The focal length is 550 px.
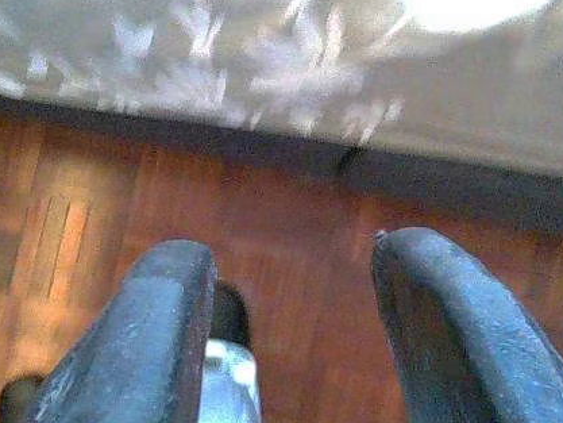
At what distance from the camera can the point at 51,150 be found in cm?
68.7

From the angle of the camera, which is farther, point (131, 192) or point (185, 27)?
point (131, 192)

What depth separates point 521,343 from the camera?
6.3 centimetres

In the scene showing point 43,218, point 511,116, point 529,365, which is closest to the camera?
point 529,365

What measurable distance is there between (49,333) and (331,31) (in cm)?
54.3

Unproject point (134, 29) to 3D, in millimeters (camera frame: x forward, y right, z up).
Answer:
(339, -92, 113)

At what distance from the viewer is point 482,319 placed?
0.219ft

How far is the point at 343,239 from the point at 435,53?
0.400m

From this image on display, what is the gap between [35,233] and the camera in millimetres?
679

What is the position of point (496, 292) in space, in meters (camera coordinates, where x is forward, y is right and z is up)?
(0.072, 0.028, -0.011)

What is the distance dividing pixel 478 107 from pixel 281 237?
364 millimetres

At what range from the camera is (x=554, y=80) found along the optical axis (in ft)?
1.077

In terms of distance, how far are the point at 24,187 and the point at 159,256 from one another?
2.215 ft

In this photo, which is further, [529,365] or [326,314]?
[326,314]

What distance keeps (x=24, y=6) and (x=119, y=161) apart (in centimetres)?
36.9

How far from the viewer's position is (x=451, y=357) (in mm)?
69

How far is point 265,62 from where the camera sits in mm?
346

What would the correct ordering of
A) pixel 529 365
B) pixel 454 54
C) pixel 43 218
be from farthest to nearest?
pixel 43 218 → pixel 454 54 → pixel 529 365

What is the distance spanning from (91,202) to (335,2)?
18.95 inches

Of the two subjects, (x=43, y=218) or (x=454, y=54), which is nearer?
(x=454, y=54)

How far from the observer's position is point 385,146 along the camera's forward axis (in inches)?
18.05

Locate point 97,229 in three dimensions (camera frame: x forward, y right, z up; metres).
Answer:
(0.682, -0.232, -0.022)

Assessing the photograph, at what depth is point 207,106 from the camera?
425 mm
